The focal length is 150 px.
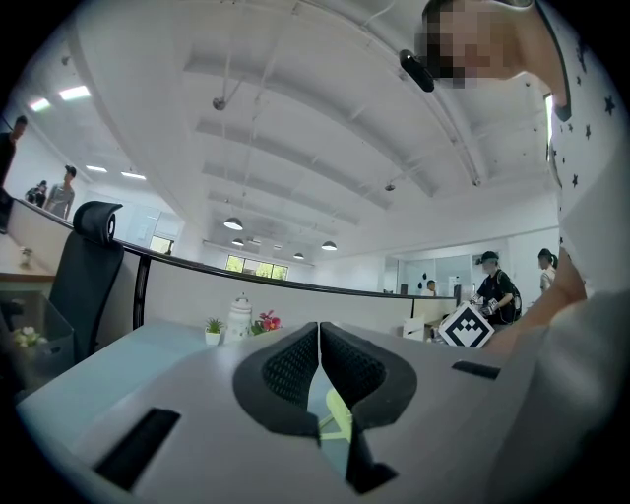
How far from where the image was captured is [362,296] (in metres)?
0.870

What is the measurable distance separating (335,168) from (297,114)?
1.539 meters

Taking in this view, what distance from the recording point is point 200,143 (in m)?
2.522

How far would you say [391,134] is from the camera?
2.042m

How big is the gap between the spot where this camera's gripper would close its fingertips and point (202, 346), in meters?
0.511

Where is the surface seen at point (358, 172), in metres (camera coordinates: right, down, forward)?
(1.057, -1.902, 3.262)

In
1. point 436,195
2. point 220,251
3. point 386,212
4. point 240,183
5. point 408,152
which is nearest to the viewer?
point 408,152

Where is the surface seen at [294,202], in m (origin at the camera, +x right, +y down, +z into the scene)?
(-0.639, -1.564, 4.560)

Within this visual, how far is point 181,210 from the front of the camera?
309.0 centimetres

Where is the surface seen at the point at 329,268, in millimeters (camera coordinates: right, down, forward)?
(600, 708, 6168)

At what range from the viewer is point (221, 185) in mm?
3978

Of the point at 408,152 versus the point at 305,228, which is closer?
the point at 408,152

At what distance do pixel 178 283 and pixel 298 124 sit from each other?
3.039 meters

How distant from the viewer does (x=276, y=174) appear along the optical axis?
370.1cm

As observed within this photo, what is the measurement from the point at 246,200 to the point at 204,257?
2.752m

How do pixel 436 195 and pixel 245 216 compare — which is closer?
pixel 436 195

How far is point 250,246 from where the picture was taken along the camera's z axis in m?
5.814

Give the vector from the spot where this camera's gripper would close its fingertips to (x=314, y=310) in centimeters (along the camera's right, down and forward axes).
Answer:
(-1.0, 24.5, 60.8)

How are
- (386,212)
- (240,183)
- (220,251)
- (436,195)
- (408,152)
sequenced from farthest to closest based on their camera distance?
1. (220,251)
2. (386,212)
3. (240,183)
4. (436,195)
5. (408,152)

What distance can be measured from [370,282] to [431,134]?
412.1cm

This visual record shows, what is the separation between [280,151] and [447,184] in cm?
394.6

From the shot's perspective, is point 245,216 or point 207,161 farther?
point 245,216

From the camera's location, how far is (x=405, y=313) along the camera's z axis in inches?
41.98

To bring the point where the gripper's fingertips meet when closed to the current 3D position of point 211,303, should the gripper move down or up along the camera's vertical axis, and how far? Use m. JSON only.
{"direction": "down", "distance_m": 0.160}

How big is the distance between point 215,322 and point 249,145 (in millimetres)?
3470

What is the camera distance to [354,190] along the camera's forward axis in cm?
371.5

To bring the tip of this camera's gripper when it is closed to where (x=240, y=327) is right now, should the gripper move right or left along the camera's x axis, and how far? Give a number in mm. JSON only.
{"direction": "left", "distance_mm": 239}
